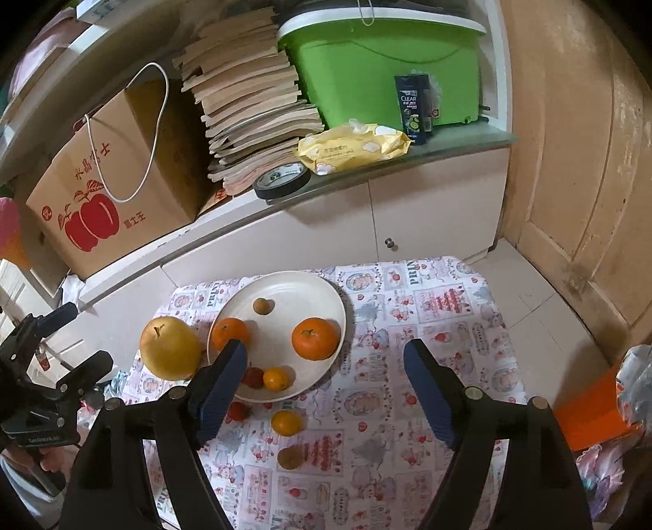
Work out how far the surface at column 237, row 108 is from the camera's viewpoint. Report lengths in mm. around 357 millimeters
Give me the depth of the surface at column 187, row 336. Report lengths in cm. around 29.3 centimeters
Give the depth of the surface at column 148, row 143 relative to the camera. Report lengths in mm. around 279 millimeters
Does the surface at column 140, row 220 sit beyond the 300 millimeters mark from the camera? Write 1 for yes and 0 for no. 1
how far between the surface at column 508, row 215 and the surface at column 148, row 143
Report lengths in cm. around 104.8 centimeters
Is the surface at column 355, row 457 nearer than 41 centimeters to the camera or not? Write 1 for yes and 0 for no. 1
